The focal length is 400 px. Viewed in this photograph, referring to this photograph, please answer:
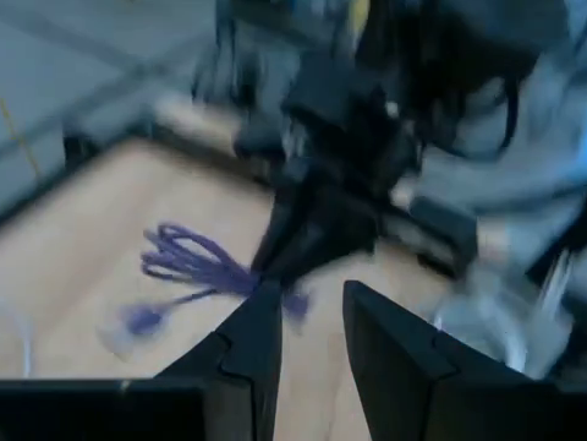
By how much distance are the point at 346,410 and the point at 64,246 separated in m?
0.420

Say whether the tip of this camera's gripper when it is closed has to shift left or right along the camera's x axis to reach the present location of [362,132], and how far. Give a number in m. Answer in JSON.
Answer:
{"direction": "right", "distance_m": 0.033}

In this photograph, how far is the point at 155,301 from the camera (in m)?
0.494

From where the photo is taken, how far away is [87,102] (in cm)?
225.4

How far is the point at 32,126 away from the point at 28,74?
56.0cm

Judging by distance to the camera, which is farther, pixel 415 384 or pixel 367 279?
pixel 367 279

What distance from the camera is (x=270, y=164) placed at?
0.297 metres

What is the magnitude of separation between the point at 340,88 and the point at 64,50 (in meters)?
3.073

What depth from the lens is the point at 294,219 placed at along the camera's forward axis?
0.822 feet

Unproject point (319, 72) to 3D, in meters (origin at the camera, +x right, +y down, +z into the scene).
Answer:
(0.014, -0.081, 0.219)

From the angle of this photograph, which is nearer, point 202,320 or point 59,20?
point 202,320

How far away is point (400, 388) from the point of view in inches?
2.74

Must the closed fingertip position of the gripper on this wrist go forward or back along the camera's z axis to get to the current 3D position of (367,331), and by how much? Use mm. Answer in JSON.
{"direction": "back", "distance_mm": 25}

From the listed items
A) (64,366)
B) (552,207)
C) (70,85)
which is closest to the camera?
(64,366)

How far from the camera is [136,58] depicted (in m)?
2.751

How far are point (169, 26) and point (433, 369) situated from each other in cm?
373.8

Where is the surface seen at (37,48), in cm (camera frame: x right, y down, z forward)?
(-171.9, -115.3, 255.5)

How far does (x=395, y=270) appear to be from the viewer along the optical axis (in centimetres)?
64.0

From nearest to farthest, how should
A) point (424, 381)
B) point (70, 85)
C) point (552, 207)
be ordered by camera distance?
1. point (424, 381)
2. point (552, 207)
3. point (70, 85)

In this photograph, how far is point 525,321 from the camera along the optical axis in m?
0.538

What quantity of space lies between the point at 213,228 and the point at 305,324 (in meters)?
0.205

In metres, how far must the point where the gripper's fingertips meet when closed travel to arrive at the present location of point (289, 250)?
0.137

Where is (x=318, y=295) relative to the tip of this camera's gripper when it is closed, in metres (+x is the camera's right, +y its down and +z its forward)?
(0.030, 0.087, 0.456)

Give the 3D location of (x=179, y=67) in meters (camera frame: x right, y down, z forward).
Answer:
(-0.818, -1.085, 2.786)

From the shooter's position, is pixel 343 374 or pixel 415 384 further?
pixel 343 374

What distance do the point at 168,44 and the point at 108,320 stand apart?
3.033m

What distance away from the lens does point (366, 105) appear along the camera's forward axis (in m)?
0.206
